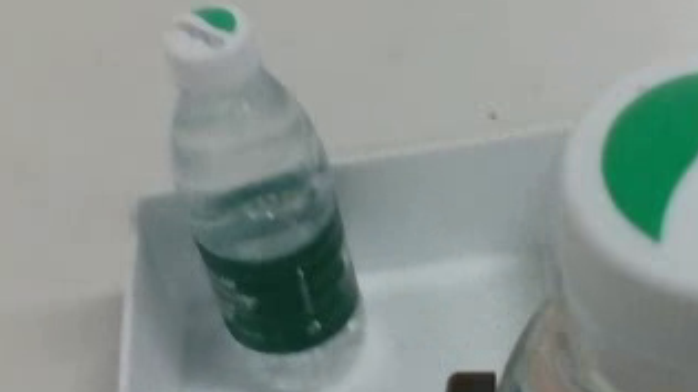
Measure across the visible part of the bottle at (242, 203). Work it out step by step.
Real size ≈ 5.6 cm
Endpoints: (190, 221), (329, 175)
Size in pixels = √((329 − 190)² + (221 − 175)²) = 146 px
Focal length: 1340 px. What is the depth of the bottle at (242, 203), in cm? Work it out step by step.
Distance = focal length × real size ÷ size in pixels = 1340 × 5.6 ÷ 146 = 51.4 cm
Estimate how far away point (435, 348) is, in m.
0.601
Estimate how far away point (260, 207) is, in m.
0.502
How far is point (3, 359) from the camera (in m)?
0.632
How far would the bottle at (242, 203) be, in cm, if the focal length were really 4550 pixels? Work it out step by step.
Distance = focal length × real size ÷ size in pixels = 4550 × 5.6 ÷ 146 = 174.5 cm
